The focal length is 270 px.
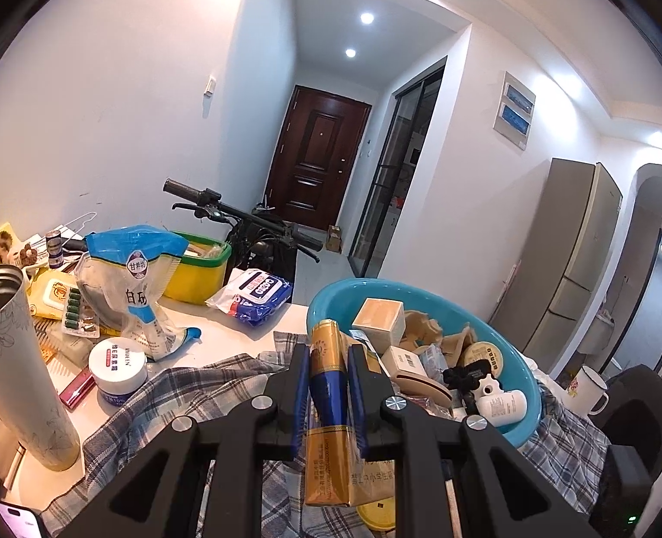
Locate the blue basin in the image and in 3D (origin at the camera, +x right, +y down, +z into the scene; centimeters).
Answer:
[324, 299], at (-0.8, 3.9, 33.4)

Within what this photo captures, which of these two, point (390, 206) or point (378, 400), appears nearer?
point (378, 400)

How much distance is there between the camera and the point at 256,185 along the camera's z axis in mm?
3066

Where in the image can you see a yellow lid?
(375, 513)

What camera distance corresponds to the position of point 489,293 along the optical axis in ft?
5.615

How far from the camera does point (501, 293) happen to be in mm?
1703

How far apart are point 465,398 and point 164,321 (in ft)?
1.249

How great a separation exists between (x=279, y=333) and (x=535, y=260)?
6.130 feet

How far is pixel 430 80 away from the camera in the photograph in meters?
1.812

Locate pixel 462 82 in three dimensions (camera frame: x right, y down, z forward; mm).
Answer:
(806, -1162, 1188)

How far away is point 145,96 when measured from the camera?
0.527m

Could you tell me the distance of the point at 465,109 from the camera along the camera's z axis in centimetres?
125.9

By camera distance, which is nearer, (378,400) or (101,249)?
(378,400)

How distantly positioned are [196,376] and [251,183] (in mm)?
2792

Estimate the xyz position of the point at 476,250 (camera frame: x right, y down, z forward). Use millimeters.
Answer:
(973, -136, 1587)

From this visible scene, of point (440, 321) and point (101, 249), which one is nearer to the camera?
point (101, 249)

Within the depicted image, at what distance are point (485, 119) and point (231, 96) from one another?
1.546m

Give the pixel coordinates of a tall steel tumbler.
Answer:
(20, 371)

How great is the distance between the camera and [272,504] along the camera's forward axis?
0.500ft

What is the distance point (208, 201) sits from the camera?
59.8 cm
